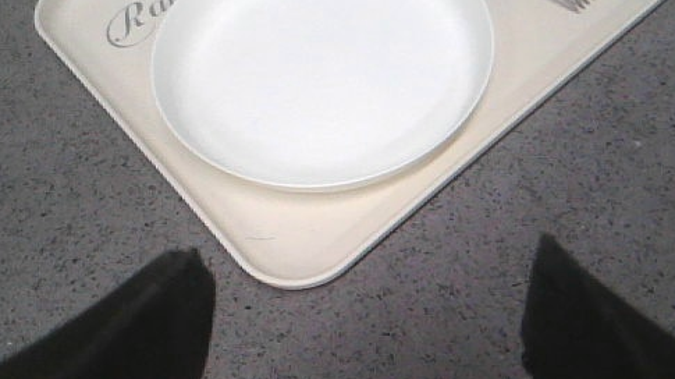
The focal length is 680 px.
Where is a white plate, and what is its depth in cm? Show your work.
Location: (322, 57)
Opposite edges: (152, 59), (491, 59)
Size in the image = 491 − 152 = 339 px
Actual size ≈ 18.1 cm
Distance from the camera = focal length × actual size ÷ size in the image = 680 × 18.1 ÷ 339 = 36.3 cm
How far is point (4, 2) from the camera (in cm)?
43.3
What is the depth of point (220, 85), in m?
0.375
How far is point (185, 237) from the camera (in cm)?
32.8
